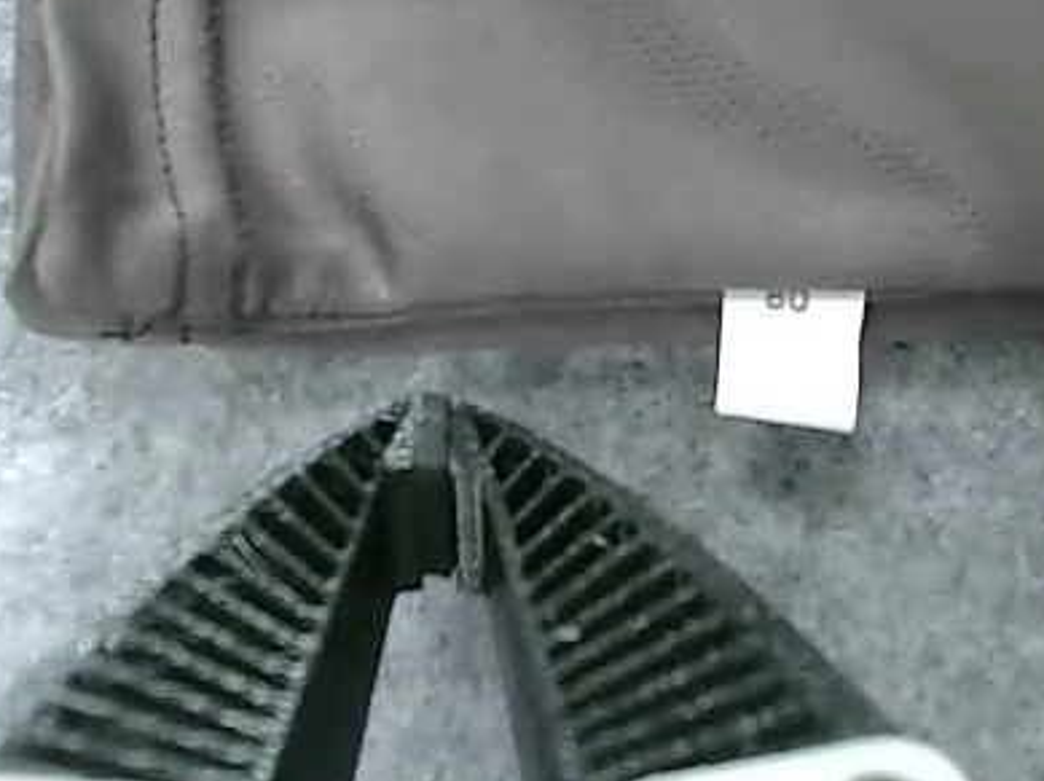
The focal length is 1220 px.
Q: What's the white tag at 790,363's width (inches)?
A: That'd be about 0.6 inches.
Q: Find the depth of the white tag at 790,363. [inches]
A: The depth is 4.9 inches.
